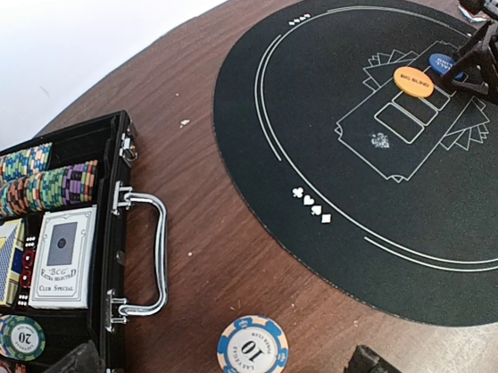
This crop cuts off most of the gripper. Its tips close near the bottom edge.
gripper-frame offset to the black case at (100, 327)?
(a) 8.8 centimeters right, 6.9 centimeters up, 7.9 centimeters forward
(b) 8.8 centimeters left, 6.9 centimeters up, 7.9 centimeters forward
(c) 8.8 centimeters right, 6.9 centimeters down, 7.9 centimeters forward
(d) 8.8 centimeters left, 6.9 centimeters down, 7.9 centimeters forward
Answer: (d) 8.8 centimeters left, 6.9 centimeters down, 7.9 centimeters forward
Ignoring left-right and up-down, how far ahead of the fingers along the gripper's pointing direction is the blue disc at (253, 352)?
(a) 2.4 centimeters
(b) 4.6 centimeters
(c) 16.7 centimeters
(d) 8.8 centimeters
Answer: (b) 4.6 centimeters
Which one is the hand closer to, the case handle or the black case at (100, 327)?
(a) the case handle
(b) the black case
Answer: (b) the black case
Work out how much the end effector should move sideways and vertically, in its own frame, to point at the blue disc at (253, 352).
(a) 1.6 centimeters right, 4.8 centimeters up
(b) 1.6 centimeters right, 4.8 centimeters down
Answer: (b) 1.6 centimeters right, 4.8 centimeters down
